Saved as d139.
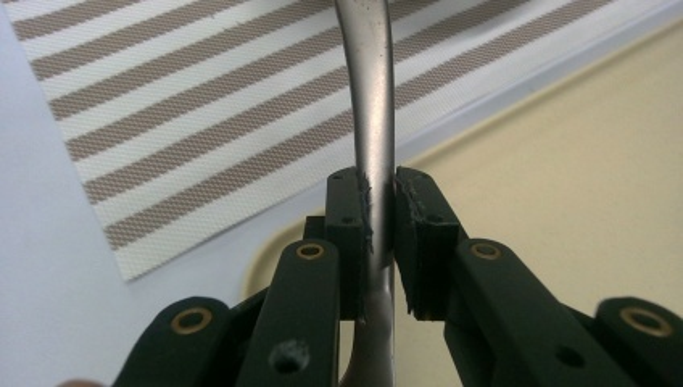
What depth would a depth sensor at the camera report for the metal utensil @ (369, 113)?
approx. 0.095 m
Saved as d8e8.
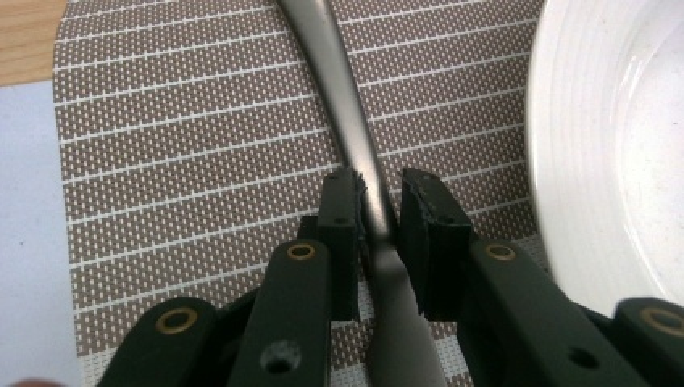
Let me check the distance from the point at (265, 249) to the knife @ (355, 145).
approx. 0.042 m
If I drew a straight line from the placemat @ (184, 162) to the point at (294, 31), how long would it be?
approx. 0.058 m
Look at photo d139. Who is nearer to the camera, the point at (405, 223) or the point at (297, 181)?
the point at (405, 223)
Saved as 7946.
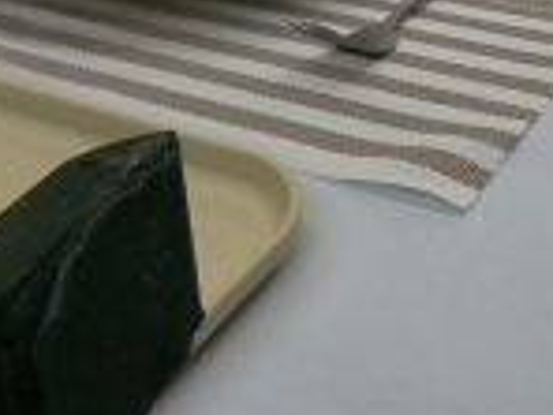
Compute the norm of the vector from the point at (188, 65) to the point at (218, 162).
approx. 0.088 m
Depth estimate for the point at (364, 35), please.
approx. 0.350 m
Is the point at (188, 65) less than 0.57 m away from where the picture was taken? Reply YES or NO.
YES
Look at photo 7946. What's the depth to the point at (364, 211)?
approx. 0.253 m
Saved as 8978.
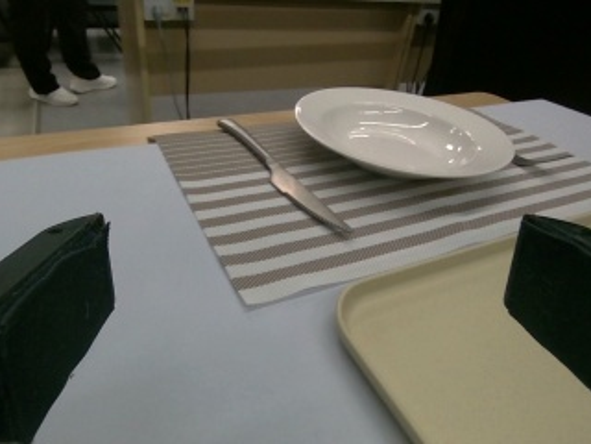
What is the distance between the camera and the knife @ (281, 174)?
approx. 0.361 m
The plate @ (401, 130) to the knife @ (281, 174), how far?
approx. 0.180 m
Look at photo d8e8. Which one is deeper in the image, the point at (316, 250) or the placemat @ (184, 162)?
the placemat @ (184, 162)
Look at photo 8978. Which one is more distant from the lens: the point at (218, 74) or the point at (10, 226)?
the point at (218, 74)
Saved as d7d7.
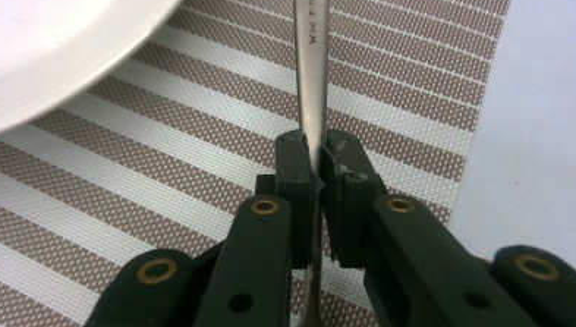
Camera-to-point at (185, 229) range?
approx. 0.122 m
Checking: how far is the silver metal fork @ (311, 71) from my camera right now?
approx. 0.097 m
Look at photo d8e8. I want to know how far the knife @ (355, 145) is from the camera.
approx. 0.105 m
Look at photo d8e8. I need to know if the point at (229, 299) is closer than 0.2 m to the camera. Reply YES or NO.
YES
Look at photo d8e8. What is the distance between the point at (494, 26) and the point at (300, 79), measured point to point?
approx. 0.076 m
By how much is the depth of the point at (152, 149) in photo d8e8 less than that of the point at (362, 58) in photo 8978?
1.766 m
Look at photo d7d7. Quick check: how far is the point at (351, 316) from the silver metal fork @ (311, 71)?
approx. 0.083 m
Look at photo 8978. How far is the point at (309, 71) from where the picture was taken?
approx. 1.770 m
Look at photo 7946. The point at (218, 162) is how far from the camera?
approx. 0.268 m
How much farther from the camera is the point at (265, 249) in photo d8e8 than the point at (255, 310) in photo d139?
0.038 m
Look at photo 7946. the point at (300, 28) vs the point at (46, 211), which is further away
the point at (300, 28)
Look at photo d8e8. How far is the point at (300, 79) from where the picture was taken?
approx. 0.120 m
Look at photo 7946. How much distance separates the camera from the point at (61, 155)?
approx. 0.291 m
